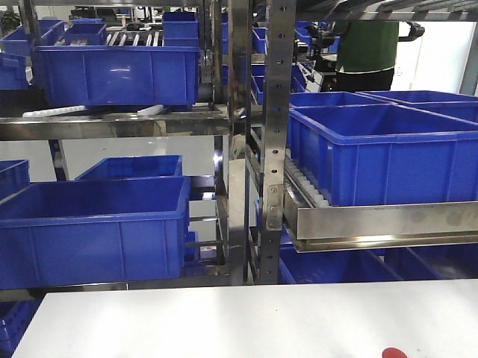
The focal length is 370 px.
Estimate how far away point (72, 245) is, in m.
0.850
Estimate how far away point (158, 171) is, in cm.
158.5
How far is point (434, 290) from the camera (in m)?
0.790
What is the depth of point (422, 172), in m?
0.767
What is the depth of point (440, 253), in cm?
155.2
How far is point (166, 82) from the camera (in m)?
1.129
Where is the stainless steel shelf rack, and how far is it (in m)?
(264, 220), 0.902 m
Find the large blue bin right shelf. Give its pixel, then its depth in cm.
(352, 154), 73.8 cm
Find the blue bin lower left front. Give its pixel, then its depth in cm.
(56, 232), 84.1 cm
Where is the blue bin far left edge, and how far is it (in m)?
(14, 174), 1.358 m
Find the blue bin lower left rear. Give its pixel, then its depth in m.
(145, 166), 1.584 m
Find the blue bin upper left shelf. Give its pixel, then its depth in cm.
(69, 75), 110.2 cm
